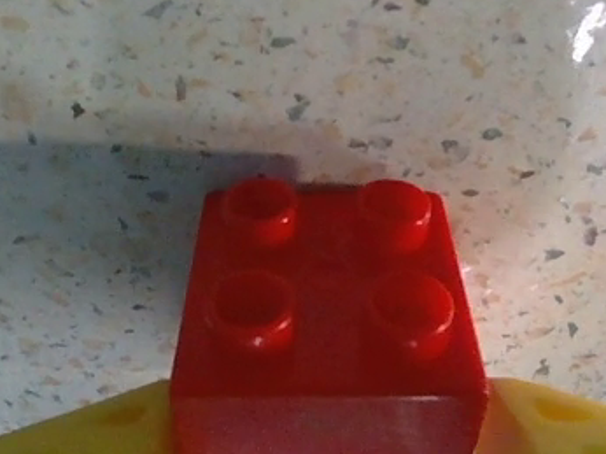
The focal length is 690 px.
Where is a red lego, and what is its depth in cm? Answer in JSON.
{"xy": [328, 381], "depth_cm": 7.2}
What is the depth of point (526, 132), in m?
0.087
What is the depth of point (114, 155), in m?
0.088
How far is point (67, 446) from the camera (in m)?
0.071
